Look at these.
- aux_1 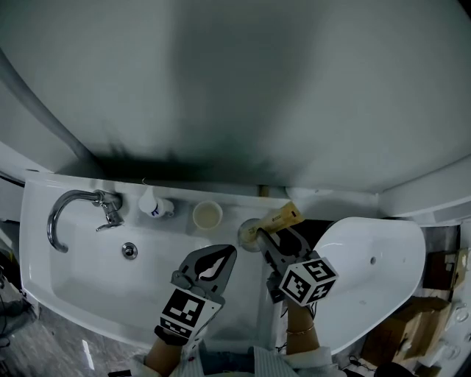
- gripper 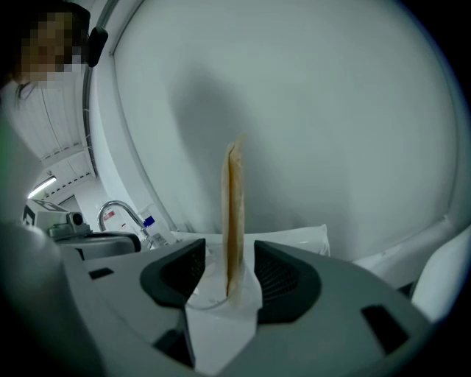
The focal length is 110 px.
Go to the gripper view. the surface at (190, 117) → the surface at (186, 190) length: 28.3 centimetres
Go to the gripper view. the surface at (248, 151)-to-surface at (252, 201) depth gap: 5.7 centimetres
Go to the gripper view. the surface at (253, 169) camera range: 29.3 centimetres
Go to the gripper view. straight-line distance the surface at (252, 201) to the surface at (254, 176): 7.9 centimetres
